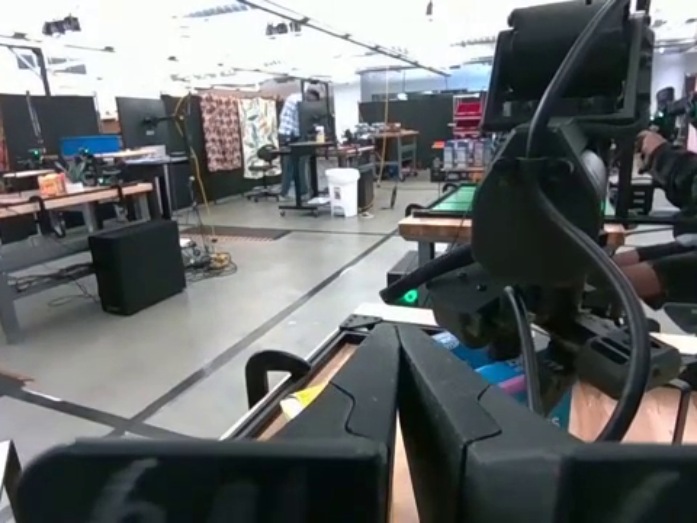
### Need depth of the point at (408,211) from the camera. No need to be exact. Reply in plain English.
I'd say 7 feet.

### What distance separates the point at (286,167) from the camera? No need to be exact. Reply in plain English.
20 feet, roughly.

### camera to the point at (324,144) distance pls
No need to be exact. Reply in plain English.
I'd estimate 19 feet.

### Farther one, the point at (282,151) or the point at (520,54)? Reply in plain English.
The point at (282,151), it's more distant.

### Which object has the greater depth, the point at (116,331) or the point at (227,53)? Reply in plain English.
the point at (227,53)

### What distance is there between the point at (324,144) and the point at (116,331)? No need to be exact. Reply in plain English.
Looks like 11 feet.

